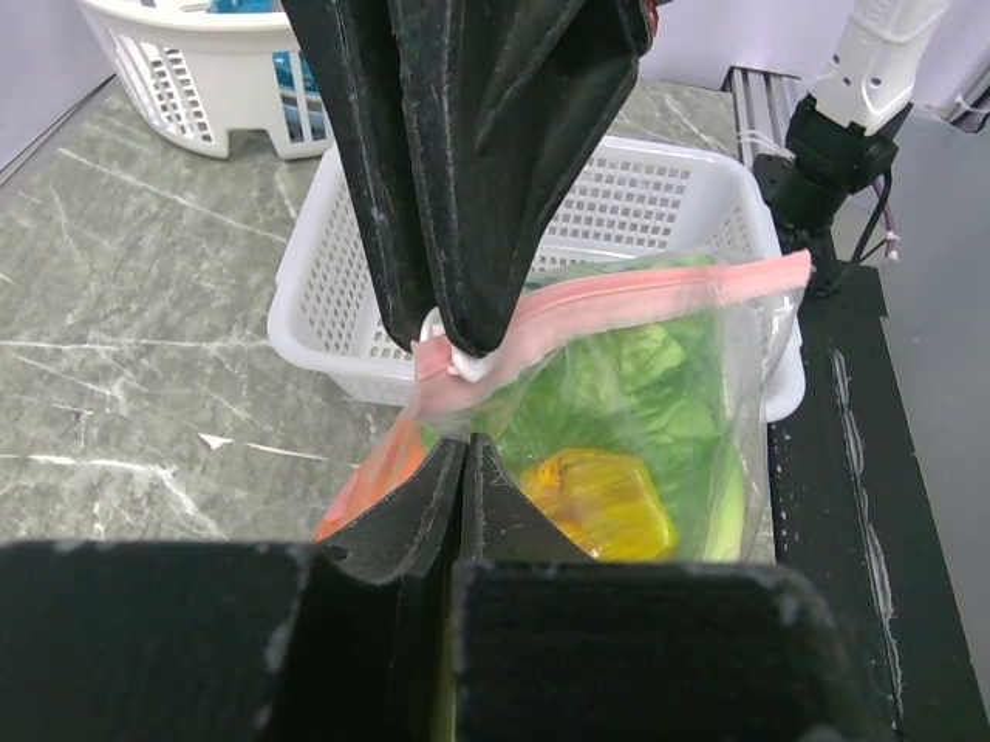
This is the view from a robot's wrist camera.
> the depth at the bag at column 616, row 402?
roughly 17.9 cm
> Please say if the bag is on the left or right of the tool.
right
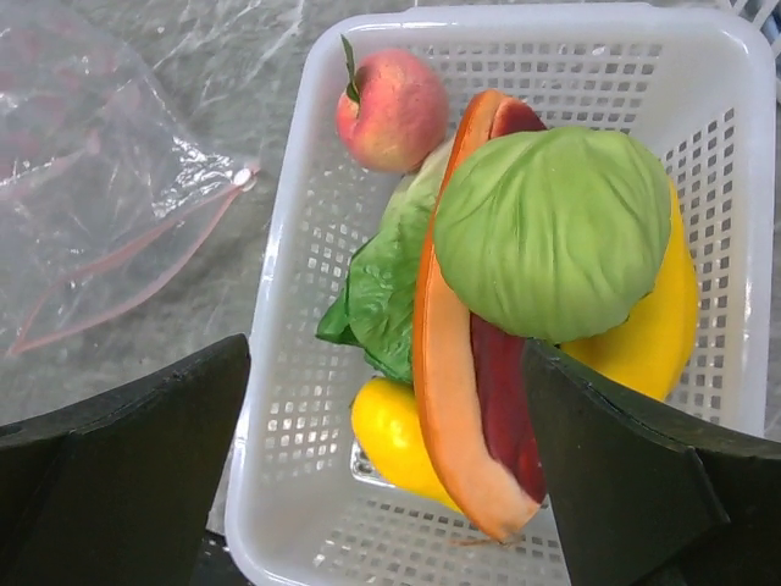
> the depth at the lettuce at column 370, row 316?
roughly 27.9 cm
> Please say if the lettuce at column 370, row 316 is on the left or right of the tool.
left
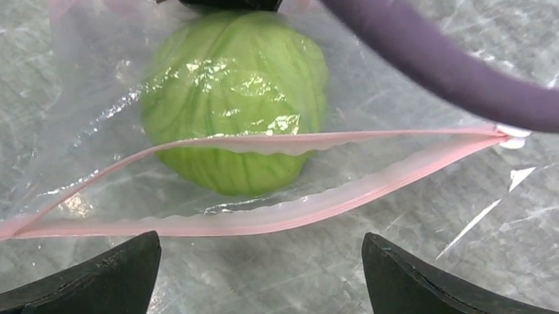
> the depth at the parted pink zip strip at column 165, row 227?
roughly 22.7 cm
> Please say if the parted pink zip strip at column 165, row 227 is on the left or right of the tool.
left
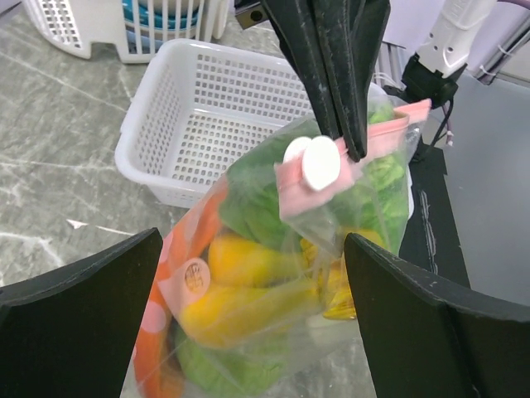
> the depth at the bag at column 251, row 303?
roughly 17.5 cm
